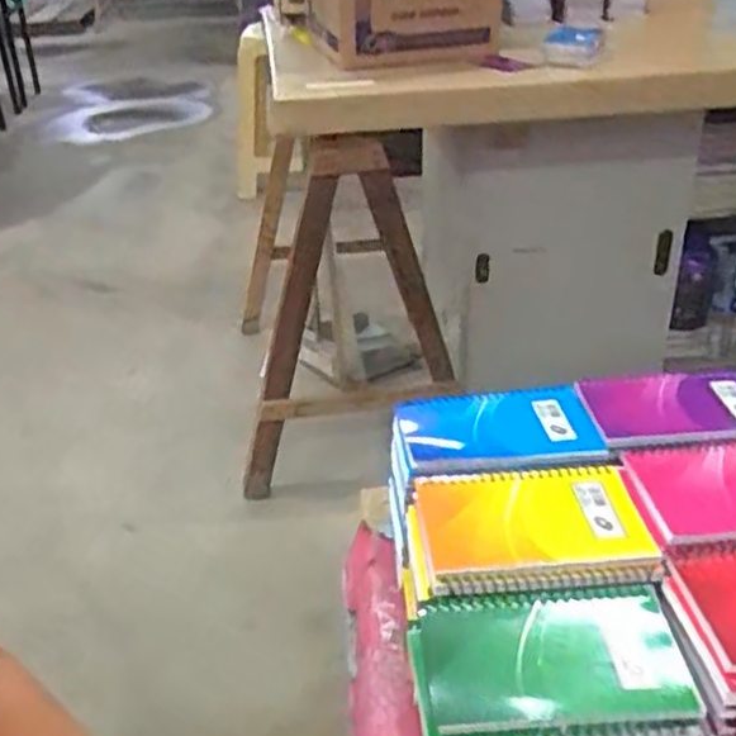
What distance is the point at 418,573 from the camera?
0.52m

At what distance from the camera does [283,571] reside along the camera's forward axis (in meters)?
1.73

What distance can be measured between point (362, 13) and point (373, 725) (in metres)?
1.27

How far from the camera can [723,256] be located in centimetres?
186.2

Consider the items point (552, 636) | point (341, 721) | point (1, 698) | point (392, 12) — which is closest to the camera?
point (1, 698)

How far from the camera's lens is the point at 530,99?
4.580 feet

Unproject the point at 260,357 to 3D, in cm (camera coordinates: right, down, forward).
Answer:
(-27.4, -2.6, 222.1)

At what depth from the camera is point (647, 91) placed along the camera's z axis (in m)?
1.52

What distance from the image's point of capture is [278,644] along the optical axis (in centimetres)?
158.1

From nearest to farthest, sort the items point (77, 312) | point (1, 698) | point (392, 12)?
point (1, 698)
point (392, 12)
point (77, 312)

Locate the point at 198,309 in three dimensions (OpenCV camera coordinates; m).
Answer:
(-0.477, -0.163, 2.452)

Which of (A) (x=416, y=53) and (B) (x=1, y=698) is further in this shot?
(A) (x=416, y=53)

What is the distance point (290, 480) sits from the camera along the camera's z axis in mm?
1976

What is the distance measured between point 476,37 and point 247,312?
1.03 m

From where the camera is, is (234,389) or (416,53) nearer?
(416,53)

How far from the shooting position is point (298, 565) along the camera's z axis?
1.72 m

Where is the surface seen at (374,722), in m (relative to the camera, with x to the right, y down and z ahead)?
(0.004, 0.225, 0.556)

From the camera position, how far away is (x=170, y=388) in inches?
87.92

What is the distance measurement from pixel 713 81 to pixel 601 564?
1.21 metres

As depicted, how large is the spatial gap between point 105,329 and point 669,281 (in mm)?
1469

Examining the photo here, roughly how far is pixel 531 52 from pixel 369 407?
0.73 m

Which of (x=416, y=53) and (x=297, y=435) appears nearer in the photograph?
(x=416, y=53)

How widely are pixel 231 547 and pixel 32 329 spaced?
103.9cm
